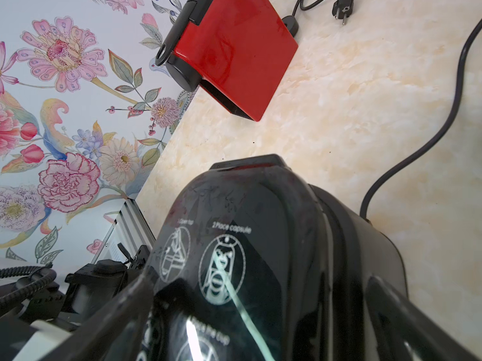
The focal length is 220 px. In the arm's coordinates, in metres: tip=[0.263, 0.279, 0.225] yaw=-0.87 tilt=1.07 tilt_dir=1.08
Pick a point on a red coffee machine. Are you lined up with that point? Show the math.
Red coffee machine: pixel (229, 48)
Spot straight below the gripper: (260, 290)
Gap right in the picture ≈ -0.121 m
Gap up in the picture ≈ 0.344 m
Picture right, in the arm's axes = (cos(yaw), sin(yaw)) = (cos(-0.87), sin(-0.87)) = (0.645, -0.764)
Picture up, in the arm's axes = (-sin(yaw), cos(yaw)) = (0.764, 0.645)
Move = gap right × picture right + gap up × picture up = -0.121 × (0.645, -0.764) + 0.344 × (0.764, 0.645) = (0.185, 0.314) m
Goal = tip + move = (0.263, 0.279) + (0.185, 0.314) = (0.448, 0.593) m
Distance to move = √(0.185² + 0.314²) = 0.364 m
Lined up (within 0.02 m)? 0.364 ≥ 0.02, so no
